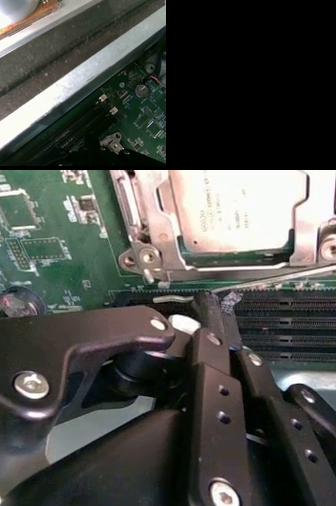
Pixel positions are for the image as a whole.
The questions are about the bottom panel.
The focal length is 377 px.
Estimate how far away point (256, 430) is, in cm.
9.8
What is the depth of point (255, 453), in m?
0.087
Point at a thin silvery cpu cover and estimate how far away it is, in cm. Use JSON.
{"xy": [147, 196], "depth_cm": 13.3}
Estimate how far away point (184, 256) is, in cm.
14.8
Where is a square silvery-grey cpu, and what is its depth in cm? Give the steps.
Position in the image: (235, 190)
Endpoints: (174, 195), (305, 180)
Size in pixels = sqrt((305 - 174)^2 + (195 - 180)^2) = 132 px
Physical size ≈ 4.3 cm
Depth = focal length * physical size / size in pixels = 377 * 4.3 / 132 = 12.3 cm
